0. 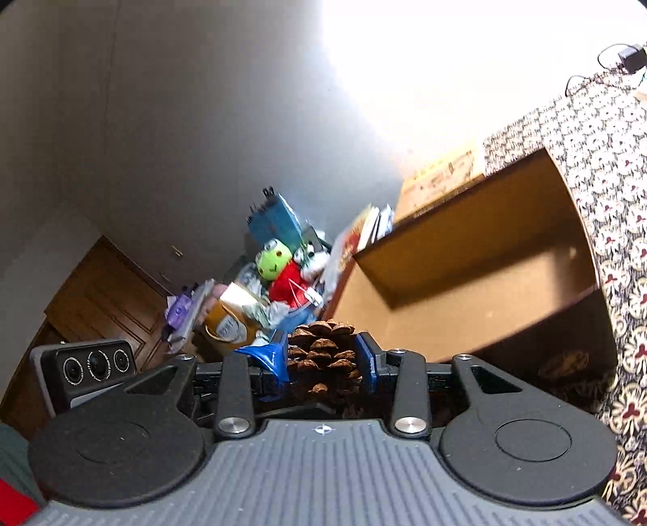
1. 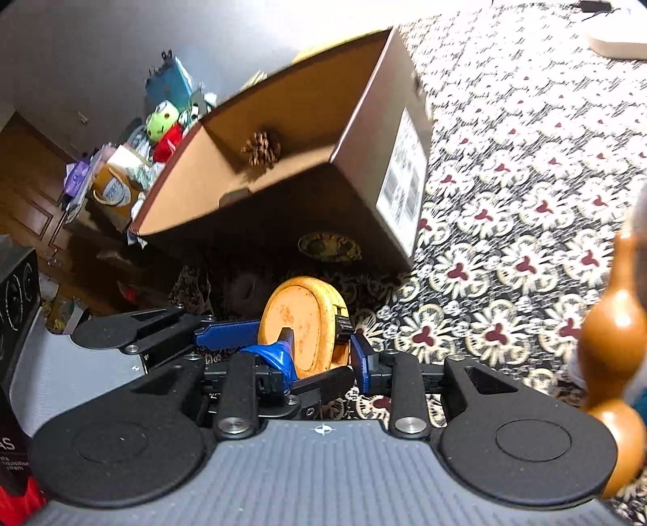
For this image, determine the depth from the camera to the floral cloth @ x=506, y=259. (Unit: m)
~0.182 m
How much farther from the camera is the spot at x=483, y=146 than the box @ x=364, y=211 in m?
~0.073 m
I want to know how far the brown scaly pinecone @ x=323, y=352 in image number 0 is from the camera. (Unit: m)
~0.133 m
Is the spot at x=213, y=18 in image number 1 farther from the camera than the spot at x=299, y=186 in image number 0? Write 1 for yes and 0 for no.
0
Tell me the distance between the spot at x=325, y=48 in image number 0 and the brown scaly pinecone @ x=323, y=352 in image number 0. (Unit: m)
~0.715 m
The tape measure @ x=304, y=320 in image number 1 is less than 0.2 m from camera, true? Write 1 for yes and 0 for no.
1
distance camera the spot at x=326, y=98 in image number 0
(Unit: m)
~0.694 m
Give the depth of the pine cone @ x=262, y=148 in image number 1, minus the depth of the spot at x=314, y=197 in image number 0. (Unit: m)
-0.573 m
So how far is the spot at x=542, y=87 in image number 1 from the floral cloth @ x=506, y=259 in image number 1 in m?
~0.219 m
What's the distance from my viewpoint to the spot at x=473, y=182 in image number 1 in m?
~0.224 m
